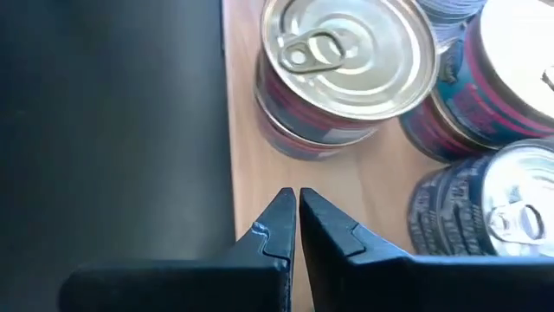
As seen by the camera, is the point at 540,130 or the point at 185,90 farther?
the point at 185,90

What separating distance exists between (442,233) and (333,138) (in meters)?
0.092

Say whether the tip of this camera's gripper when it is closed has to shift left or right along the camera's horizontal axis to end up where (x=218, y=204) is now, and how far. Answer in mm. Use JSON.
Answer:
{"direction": "left", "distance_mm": 48}

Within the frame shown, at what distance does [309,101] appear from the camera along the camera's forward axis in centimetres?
12.3

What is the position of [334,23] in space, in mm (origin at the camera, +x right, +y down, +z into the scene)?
(29, -64, 138)

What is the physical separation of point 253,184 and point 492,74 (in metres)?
0.149

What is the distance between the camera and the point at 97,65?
21.2cm

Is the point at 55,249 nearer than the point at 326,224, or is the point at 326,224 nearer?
the point at 326,224

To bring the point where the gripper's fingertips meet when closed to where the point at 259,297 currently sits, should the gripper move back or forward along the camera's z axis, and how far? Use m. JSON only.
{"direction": "back", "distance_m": 0.073}

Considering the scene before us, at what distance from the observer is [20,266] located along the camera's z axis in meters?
0.168

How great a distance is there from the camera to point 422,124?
0.202 m

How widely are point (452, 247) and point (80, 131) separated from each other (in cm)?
25.0

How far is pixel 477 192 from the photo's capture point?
0.472 feet

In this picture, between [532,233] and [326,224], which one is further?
[532,233]

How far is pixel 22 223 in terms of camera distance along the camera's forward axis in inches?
6.86

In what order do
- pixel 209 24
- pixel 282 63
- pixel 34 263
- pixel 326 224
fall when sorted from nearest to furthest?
pixel 326 224
pixel 282 63
pixel 34 263
pixel 209 24

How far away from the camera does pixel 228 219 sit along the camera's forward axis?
0.608 feet

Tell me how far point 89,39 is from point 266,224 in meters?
0.228

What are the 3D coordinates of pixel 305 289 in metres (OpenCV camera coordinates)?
(0.018, 0.082, 0.172)

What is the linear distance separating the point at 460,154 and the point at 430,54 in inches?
3.65

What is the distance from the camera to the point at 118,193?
186mm

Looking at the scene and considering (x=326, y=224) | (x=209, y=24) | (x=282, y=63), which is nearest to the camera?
(x=326, y=224)

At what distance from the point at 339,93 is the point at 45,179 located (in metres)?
0.193

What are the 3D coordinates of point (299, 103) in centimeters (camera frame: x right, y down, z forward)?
(1.1, -2.3, 12.9)

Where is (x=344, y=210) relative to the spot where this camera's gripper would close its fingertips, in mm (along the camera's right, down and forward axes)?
(36, 18, 82)

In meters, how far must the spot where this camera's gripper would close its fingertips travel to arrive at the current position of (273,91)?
0.060

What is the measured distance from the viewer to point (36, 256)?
170mm
